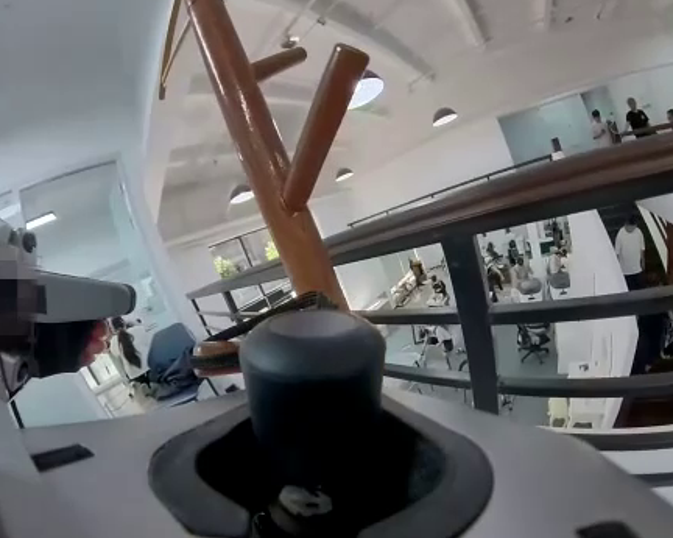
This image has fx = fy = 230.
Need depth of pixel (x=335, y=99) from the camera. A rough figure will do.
Close to 10 cm.

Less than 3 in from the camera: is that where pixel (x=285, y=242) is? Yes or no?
No

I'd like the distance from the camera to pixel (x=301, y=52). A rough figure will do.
19 cm from the camera.

